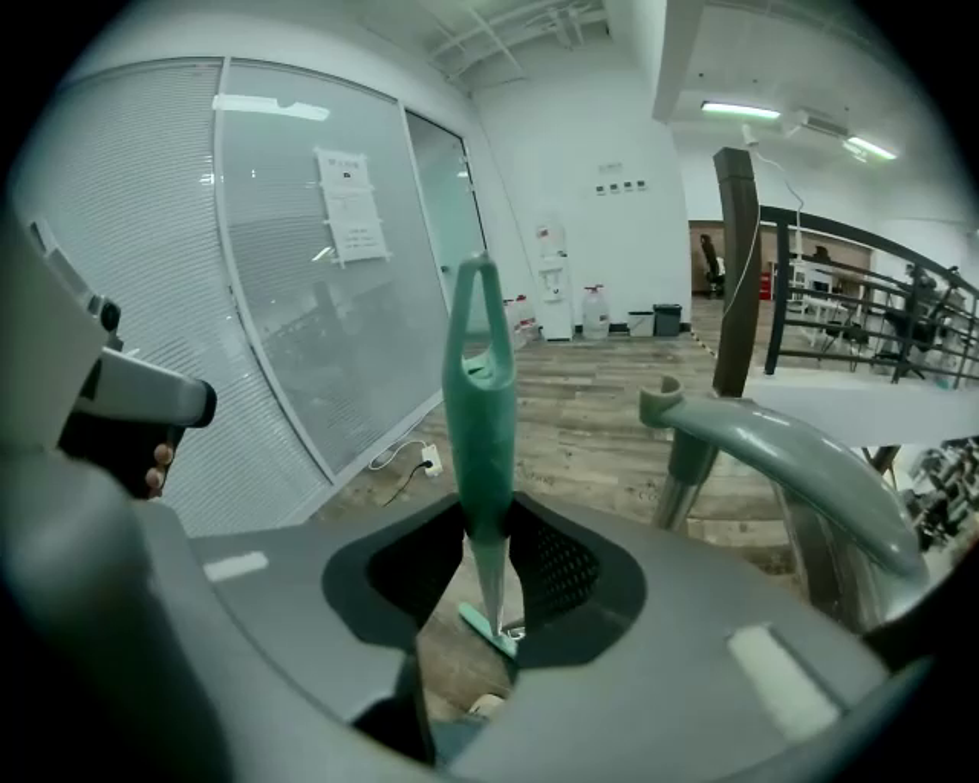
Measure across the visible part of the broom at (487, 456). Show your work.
True size: about 2.4 cm
Edge pixels: (453, 457), (512, 456)
Apparent size = sqrt((512 - 453)^2 + (457 - 456)^2) = 59 px
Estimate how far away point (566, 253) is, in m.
2.115
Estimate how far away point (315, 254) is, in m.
0.869
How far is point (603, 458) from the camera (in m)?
0.893
